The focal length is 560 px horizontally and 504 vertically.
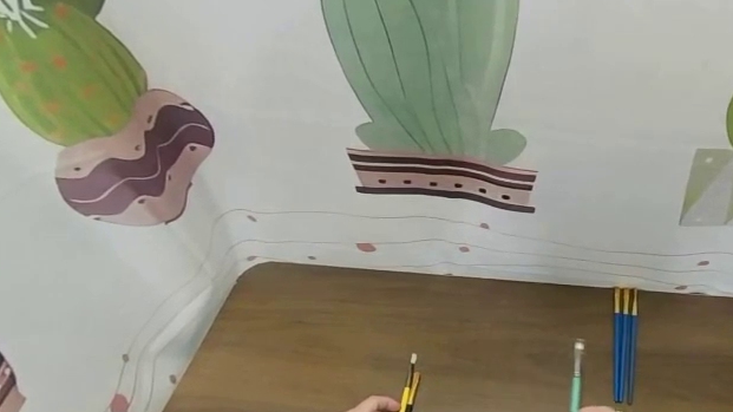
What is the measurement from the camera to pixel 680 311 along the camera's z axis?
0.622 m

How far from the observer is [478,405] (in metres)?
0.575

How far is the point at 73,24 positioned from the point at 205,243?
0.305m

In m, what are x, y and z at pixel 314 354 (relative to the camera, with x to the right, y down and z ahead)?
(-0.064, 0.206, 0.697)

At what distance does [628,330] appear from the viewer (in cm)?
60.6

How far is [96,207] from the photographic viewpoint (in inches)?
23.22

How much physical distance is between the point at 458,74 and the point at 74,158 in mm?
339

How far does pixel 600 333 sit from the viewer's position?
60.9cm

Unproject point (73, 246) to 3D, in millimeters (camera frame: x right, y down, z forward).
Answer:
(-268, 47, 590)

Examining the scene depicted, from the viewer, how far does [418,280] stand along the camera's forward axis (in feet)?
2.449

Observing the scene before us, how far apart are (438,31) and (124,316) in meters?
0.459

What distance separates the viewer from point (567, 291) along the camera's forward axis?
2.194 feet

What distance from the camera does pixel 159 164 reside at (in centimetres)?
60.4

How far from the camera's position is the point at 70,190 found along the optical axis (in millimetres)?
574

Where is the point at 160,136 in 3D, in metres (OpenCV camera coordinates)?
(-0.190, -0.070, 0.600)
